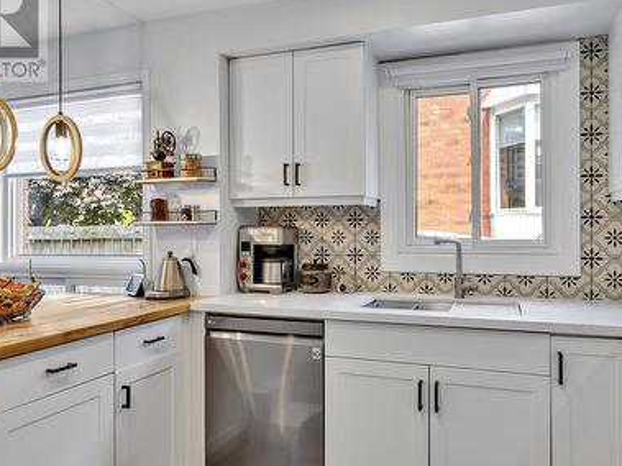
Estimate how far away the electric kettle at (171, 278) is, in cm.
246.9
